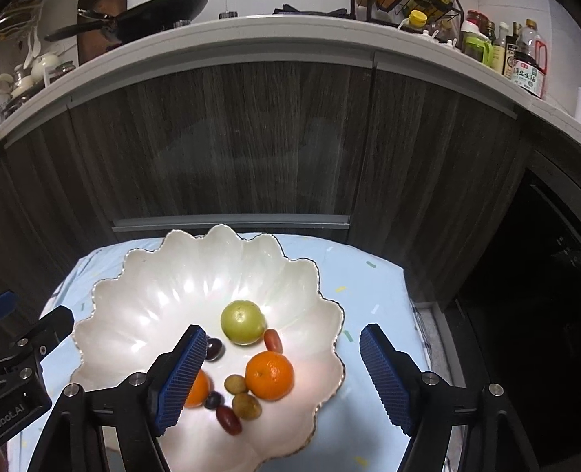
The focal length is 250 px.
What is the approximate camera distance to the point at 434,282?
687 mm

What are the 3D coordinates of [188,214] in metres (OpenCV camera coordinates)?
(-0.224, -0.050, 0.522)

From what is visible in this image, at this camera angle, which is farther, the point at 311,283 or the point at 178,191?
the point at 178,191

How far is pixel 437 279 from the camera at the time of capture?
0.674m

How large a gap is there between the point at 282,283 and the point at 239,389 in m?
0.127

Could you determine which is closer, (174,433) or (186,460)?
(186,460)

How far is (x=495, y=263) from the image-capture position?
486 mm

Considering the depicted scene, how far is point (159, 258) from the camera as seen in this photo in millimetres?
289

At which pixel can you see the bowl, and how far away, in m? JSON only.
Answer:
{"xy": [124, 289], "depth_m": 0.256}

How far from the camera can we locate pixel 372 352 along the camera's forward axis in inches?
3.69

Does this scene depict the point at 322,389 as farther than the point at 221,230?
No

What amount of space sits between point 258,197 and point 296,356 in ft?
1.109

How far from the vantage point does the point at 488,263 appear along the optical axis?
1.685 ft

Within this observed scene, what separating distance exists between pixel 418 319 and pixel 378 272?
0.285 ft

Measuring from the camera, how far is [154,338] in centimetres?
25.2

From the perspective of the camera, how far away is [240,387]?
20.2cm

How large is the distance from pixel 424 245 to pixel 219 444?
2.004 ft

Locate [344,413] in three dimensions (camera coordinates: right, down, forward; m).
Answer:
(0.056, 0.175, 0.200)
